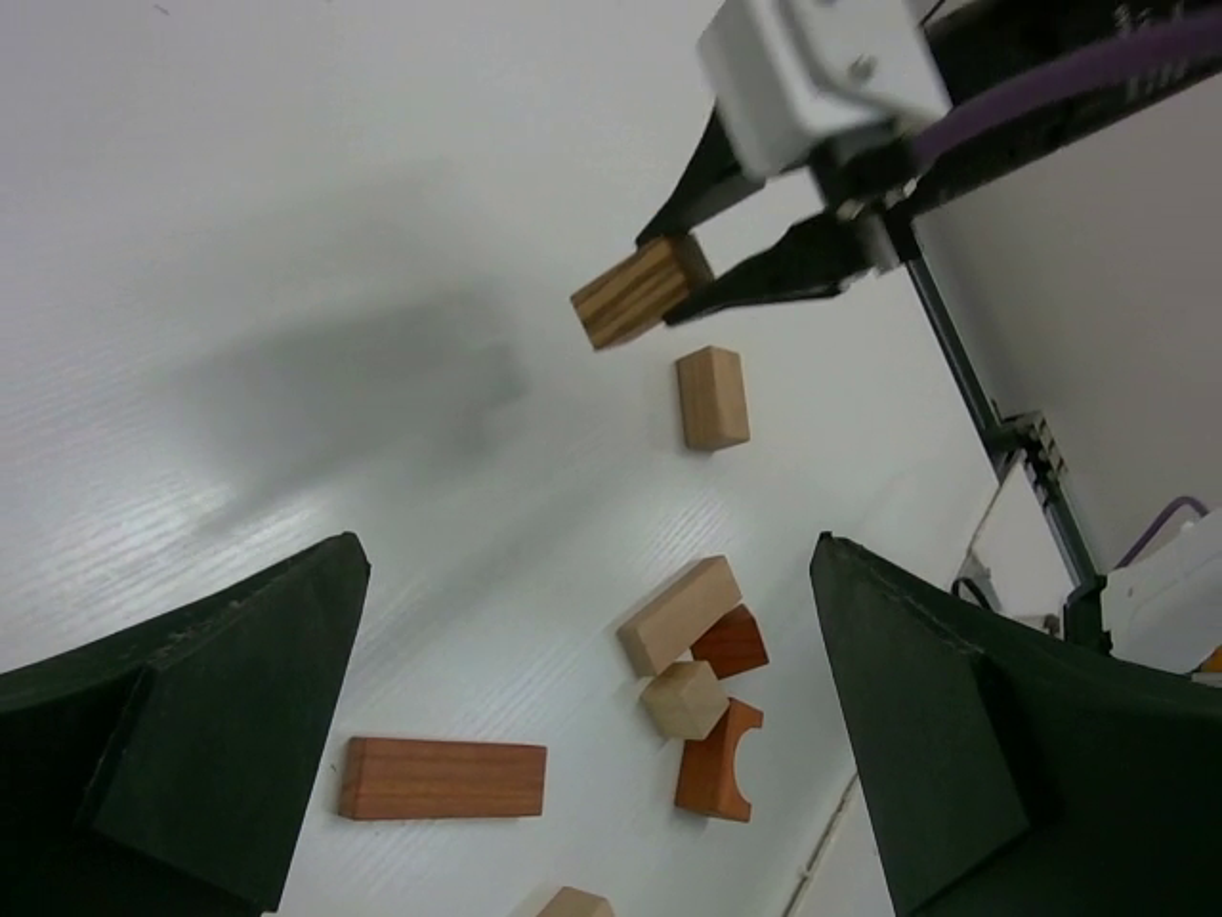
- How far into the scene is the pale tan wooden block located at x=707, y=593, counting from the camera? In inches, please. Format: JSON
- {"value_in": 17.2}
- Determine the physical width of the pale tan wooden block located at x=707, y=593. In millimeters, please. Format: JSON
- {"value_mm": 32}
